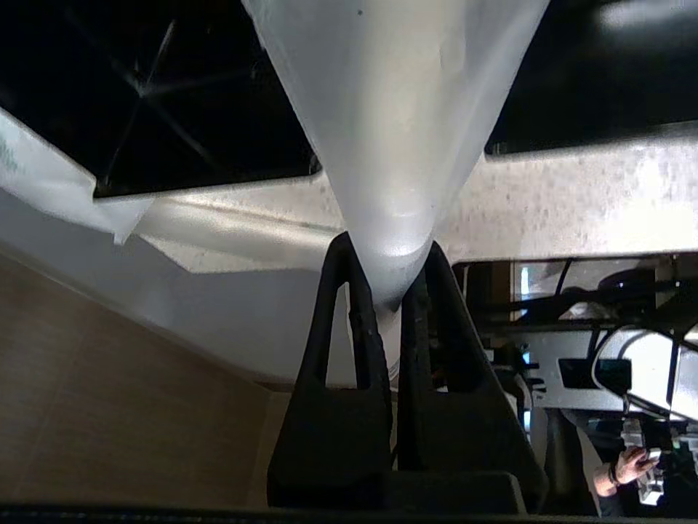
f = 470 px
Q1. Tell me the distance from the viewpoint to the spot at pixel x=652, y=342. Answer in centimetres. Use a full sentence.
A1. Along the camera's viewing axis, the spot at pixel x=652, y=342 is 34.4 centimetres out.

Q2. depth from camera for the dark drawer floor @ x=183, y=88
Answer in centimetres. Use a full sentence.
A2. The dark drawer floor @ x=183, y=88 has a depth from the camera of 15.9 centimetres.

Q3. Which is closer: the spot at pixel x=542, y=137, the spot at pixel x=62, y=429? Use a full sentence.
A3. In the depth comparison of the spot at pixel x=542, y=137 and the spot at pixel x=62, y=429, the closer one is the spot at pixel x=542, y=137.

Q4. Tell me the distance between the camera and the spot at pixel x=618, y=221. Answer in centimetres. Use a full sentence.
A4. The spot at pixel x=618, y=221 lies at roughly 20.6 centimetres from the camera.

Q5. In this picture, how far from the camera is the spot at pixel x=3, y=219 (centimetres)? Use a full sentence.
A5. From the look of it, the spot at pixel x=3, y=219 is 107.0 centimetres from the camera.

